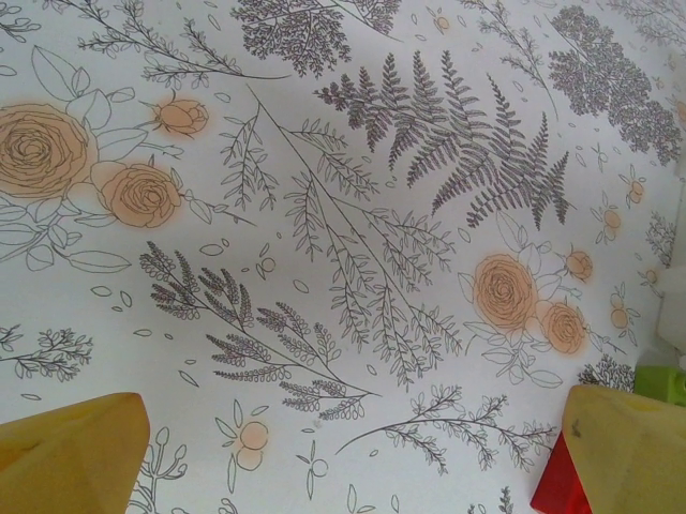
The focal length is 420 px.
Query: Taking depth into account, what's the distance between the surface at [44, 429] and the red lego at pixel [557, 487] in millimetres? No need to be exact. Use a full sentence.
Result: The surface at [44, 429] and the red lego at pixel [557, 487] are 202 mm apart.
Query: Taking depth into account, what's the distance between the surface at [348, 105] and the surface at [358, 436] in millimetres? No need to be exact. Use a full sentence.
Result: The surface at [348, 105] and the surface at [358, 436] are 155 mm apart.
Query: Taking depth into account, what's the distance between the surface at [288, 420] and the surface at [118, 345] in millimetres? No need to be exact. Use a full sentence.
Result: The surface at [288, 420] and the surface at [118, 345] are 70 mm apart.
